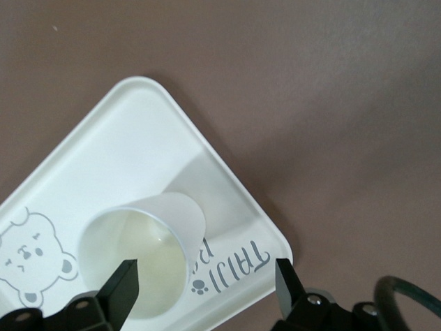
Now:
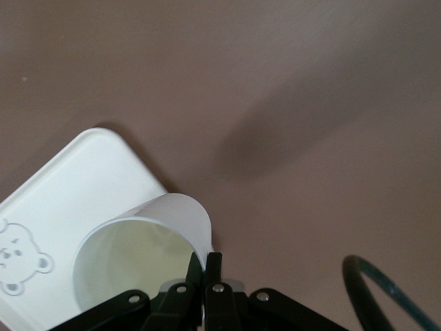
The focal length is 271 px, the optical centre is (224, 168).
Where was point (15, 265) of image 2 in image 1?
[35, 268]
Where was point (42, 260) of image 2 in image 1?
[65, 263]
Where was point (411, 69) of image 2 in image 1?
out of view
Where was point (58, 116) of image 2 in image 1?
[91, 71]
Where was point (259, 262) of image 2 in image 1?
[362, 272]
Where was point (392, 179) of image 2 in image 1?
out of view
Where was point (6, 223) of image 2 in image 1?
[27, 212]
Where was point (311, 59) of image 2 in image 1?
out of view
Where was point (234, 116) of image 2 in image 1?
[323, 50]
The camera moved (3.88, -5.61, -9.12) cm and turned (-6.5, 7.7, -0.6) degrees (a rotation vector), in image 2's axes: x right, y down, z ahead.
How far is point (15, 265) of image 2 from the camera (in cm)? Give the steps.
In image 1: (35, 268)
Lens distortion: small
Without the rotation = (35, 268) rotated by (6.5, -7.7, 0.6) degrees = (-18, 241)
Parallax in x = -18 - 15 = -33 px
Pixels from centre = -18 - 224 = -242 px
Depth = (focal length × move right - pixels from centre × move ahead) / parallax = (271 × 3.88 - (-242) × (-9.12)) / (-33) = (1051.48 - 2207.04) / (-33) = -1155.56 / (-33) = 35.0 cm
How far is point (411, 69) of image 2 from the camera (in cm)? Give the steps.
In image 1: out of view, so can't triangulate
Depth ≈ 27.0 cm
